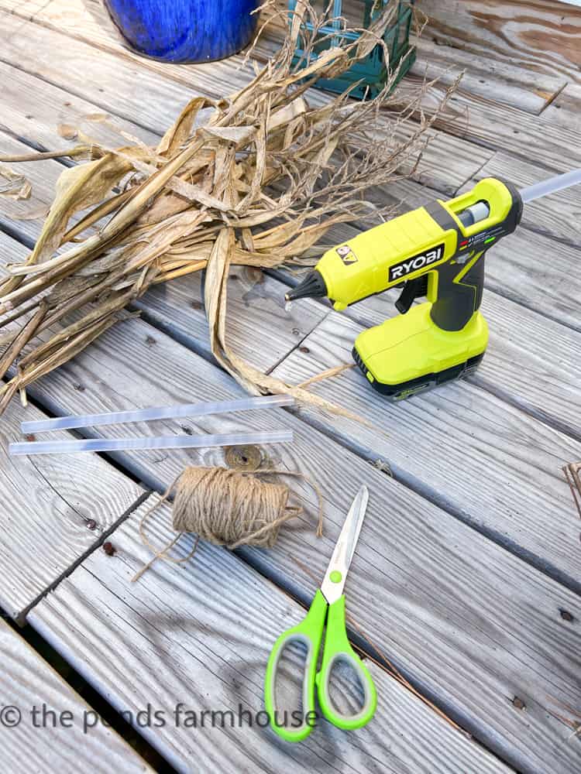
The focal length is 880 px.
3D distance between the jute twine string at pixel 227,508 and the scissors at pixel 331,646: 126 mm
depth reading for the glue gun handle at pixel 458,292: 733 mm
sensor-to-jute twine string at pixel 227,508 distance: 662 mm
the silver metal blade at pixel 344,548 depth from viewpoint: 687 mm
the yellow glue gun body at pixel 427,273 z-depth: 712 mm
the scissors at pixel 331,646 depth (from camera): 635 mm
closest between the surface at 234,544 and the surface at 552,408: the surface at 234,544
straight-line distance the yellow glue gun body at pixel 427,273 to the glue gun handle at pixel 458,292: 39 mm
